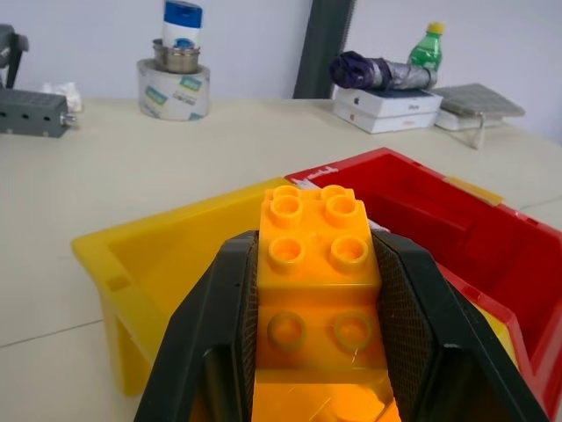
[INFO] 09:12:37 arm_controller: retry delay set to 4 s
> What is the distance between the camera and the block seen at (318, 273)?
Looking through the camera, the block seen at (318, 273) is about 85 mm away.
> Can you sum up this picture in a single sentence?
A gripper with black fingers holds an orange toy brick above a yellow bin and a red bin on a pale table, with various items in the background.
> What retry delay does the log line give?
4 seconds
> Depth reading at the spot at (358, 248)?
The spot at (358, 248) has a depth from the camera of 89 mm.
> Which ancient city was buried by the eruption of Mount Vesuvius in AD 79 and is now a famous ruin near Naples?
The city was Pompeii.
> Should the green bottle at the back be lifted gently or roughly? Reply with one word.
Gently
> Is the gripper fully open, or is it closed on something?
It is closed on an orange toy brick.
